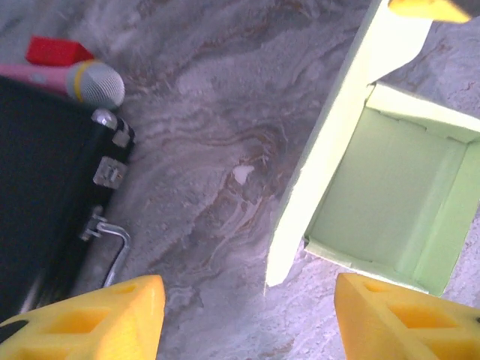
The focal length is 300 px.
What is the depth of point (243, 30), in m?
0.33
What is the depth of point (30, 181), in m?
0.26
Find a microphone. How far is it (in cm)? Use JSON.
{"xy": [88, 82], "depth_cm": 28.6}
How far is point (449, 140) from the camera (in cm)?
28.0
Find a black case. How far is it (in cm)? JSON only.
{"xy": [65, 150], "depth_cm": 25.9}
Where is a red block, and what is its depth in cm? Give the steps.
Pixel: (47, 52)
Opposite edges: (58, 66), (61, 39)
Size in pixels = √((61 − 58)² + (66 − 39)²) = 27 px
Physical size ≈ 3.1 cm
Depth = focal length × physical size ÷ size in pixels = 300 × 3.1 ÷ 27 = 34.4 cm
